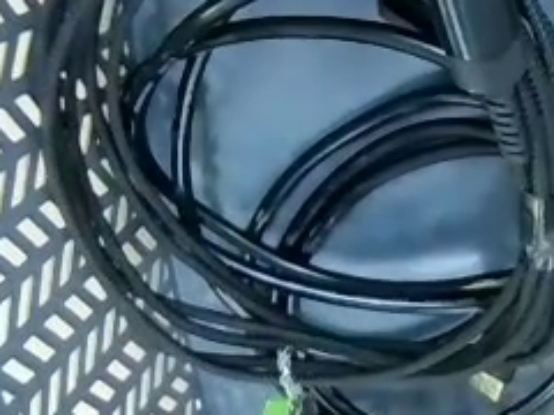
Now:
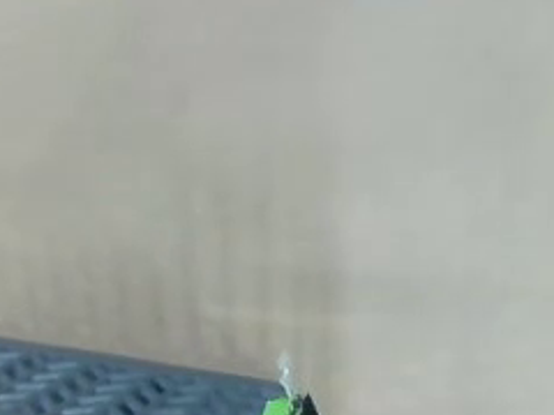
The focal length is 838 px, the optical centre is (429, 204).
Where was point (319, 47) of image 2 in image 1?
out of view
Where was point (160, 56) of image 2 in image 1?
out of view
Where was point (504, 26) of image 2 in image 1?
out of view
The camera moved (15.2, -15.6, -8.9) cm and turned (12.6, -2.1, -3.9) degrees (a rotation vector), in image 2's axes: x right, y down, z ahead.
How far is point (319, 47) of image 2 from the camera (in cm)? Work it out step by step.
In image 1: out of view, so can't triangulate
Depth ~ 29.9 cm
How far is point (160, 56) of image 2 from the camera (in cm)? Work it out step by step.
In image 1: out of view, so can't triangulate
Depth ~ 31.3 cm
